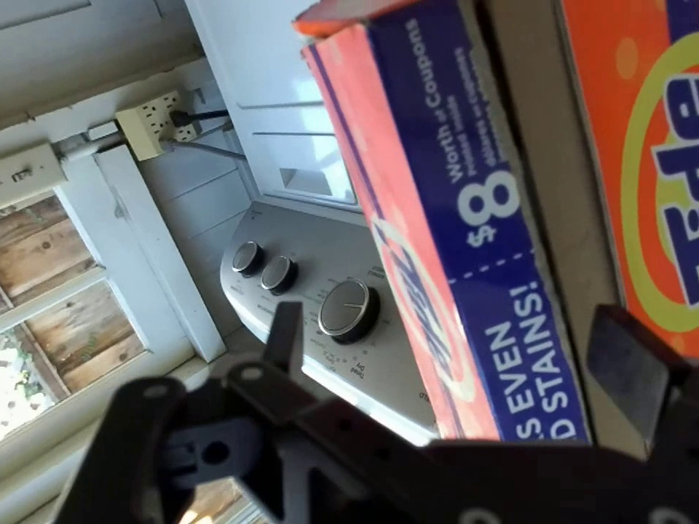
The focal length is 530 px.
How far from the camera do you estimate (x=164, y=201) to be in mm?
963

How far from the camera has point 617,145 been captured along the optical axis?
0.205 meters

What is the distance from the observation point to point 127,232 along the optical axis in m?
0.926

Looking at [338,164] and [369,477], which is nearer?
[369,477]

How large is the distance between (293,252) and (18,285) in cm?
191.3

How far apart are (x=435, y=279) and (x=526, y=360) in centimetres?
4.2

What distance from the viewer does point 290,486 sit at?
0.319ft

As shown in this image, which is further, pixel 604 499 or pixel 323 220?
pixel 323 220

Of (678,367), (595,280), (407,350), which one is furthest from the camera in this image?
(407,350)

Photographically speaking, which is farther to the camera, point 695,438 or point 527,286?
point 527,286

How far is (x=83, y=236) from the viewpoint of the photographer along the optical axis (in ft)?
2.944

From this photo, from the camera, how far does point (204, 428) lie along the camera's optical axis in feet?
0.362

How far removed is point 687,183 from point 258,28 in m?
0.547

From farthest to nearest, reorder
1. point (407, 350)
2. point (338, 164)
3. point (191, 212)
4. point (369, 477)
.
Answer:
point (191, 212)
point (338, 164)
point (407, 350)
point (369, 477)

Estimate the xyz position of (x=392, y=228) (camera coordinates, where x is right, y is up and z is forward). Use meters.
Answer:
(0.017, 0.013, 0.212)

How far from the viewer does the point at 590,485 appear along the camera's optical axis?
0.086 m

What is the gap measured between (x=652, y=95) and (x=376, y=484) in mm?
206

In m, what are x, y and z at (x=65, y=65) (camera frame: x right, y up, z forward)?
(-0.452, 0.314, 0.848)

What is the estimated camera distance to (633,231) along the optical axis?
21.8 cm

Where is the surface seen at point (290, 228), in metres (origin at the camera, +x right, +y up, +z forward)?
(-0.082, 0.047, 0.740)

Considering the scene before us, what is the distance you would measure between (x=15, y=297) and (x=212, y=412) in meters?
2.415

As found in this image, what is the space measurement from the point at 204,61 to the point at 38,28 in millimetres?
253

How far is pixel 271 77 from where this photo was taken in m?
0.684
